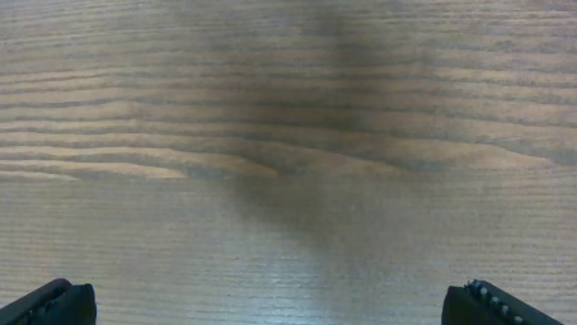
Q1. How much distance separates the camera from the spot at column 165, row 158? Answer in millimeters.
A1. 267 mm

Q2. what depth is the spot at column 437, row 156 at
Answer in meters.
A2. 0.250 m

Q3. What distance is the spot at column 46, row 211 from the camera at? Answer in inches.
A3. 10.5 in

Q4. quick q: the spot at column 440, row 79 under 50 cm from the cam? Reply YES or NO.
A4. YES

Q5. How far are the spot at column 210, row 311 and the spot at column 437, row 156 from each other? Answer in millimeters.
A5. 164 mm

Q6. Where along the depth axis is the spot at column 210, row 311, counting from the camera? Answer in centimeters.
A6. 24.4 cm

